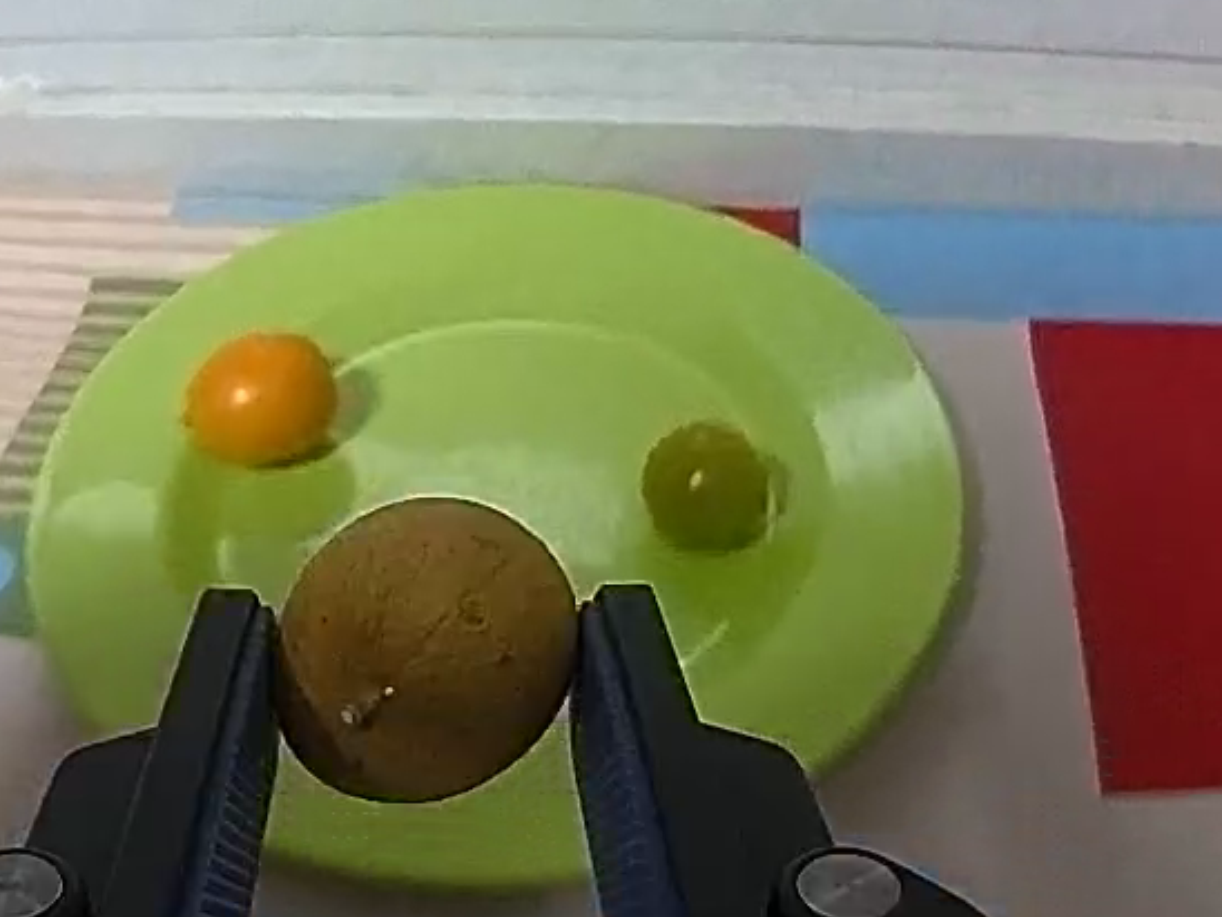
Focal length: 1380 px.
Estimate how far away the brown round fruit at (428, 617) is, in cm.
11.8
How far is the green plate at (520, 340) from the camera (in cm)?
33.5
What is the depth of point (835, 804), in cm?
25.5
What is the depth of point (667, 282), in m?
0.37
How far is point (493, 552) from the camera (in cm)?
11.4
